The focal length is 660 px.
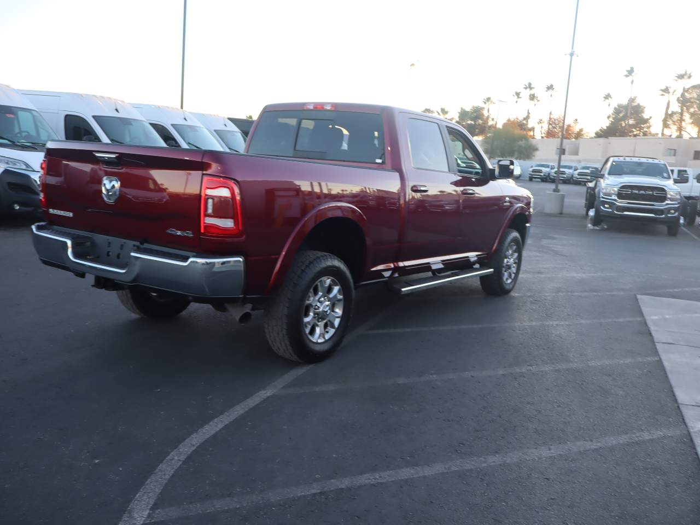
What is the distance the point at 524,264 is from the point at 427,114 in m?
5.01

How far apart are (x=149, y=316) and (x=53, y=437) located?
243 centimetres

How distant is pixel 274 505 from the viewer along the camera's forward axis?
304 cm

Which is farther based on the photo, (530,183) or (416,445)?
(530,183)

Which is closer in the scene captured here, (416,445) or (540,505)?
(540,505)

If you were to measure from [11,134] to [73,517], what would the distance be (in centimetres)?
1074

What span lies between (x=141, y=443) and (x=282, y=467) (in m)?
0.81

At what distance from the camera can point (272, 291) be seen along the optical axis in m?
4.54

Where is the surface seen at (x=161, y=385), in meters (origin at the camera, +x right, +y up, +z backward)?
(-1.27, -0.83, -4.44)

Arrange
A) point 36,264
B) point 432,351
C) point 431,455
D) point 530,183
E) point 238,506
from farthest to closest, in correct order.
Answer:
1. point 530,183
2. point 36,264
3. point 432,351
4. point 431,455
5. point 238,506

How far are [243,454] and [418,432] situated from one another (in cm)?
106

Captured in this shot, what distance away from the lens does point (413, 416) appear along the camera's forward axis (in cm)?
416

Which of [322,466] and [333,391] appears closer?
[322,466]

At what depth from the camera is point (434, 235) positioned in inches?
249

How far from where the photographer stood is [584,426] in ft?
13.6

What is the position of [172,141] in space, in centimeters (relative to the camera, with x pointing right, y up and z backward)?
(-476, 323, -1764)

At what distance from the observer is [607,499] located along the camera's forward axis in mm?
3264

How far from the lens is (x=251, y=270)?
14.0 ft

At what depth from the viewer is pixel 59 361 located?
4801 millimetres

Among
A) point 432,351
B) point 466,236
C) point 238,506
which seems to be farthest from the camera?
point 466,236

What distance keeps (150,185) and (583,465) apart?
309 centimetres

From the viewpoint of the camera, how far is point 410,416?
13.7 ft

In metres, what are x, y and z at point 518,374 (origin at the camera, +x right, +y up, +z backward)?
(1.30, -0.86, -5.07)
